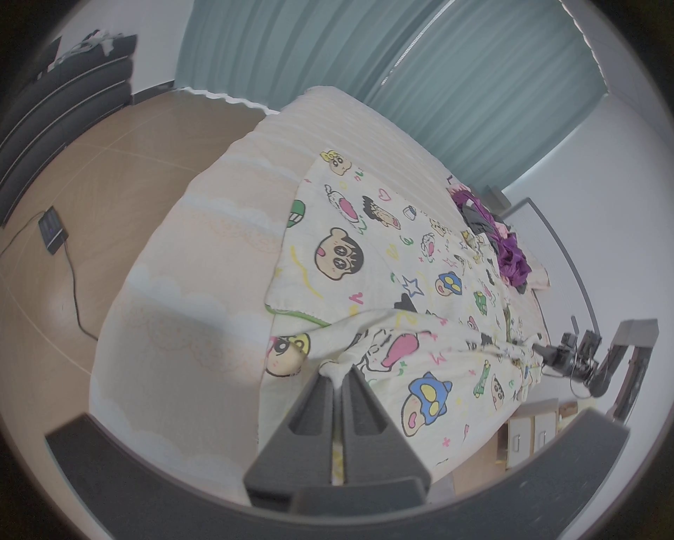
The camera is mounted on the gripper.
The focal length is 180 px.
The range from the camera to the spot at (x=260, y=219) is 13.1 centimeters.
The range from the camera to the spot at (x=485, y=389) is 13.8 centimeters.
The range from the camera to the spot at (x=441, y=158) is 136.1 centimeters.
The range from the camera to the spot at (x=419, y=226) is 25.7 centimeters.
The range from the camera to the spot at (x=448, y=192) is 58.7 centimeters.
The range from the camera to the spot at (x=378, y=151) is 37.8 centimeters.
